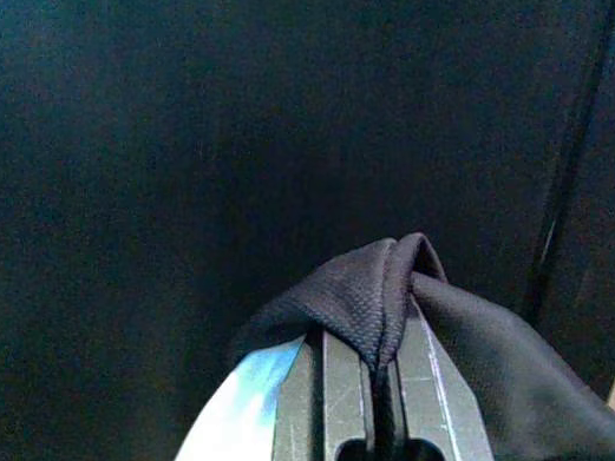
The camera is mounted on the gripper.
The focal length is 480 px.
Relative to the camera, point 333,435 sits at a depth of 0.068 m.
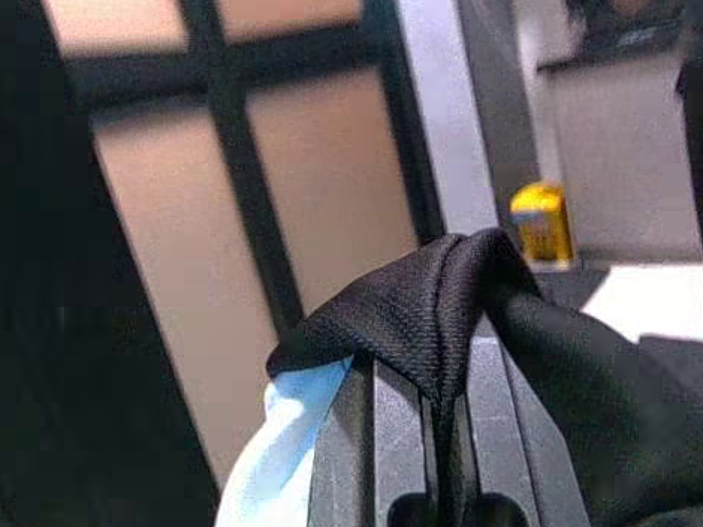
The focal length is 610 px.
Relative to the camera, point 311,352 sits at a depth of 0.095 m.
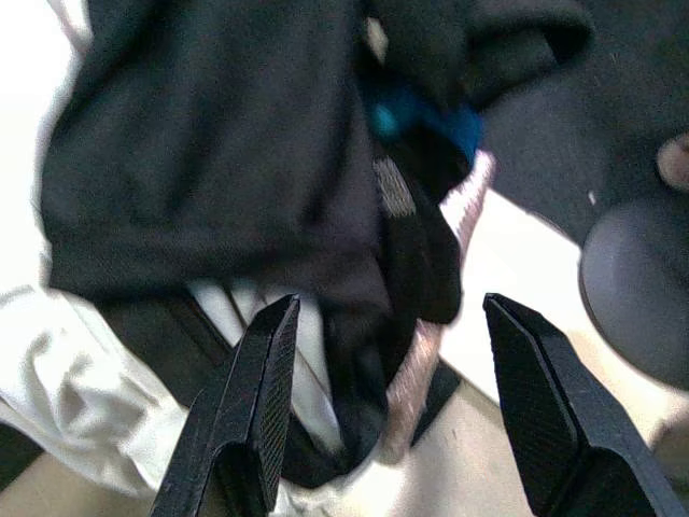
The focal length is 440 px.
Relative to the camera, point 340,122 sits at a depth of 0.125 m.
